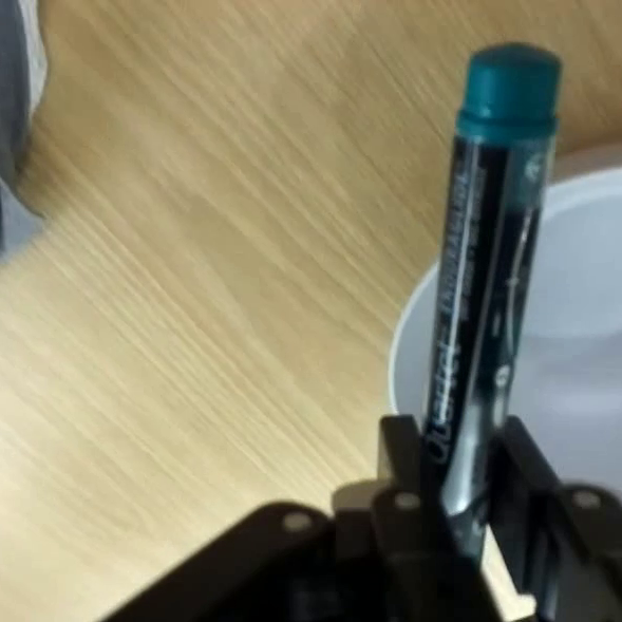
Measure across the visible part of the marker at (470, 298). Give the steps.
Actual size ≈ 1.5 cm
Edges: (437, 293), (524, 307)
Size in the image = √((524 - 437)² + (307 - 293)²) = 88 px
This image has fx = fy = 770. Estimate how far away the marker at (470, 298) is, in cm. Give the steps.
Depth = focal length · actual size / size in the image = 770 · 1.5 / 88 = 13.1 cm
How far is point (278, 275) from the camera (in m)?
0.346
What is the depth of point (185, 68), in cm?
29.4
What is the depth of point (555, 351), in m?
0.344
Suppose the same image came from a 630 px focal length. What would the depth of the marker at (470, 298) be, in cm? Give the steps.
Depth = focal length · actual size / size in the image = 630 · 1.5 / 88 = 10.7 cm
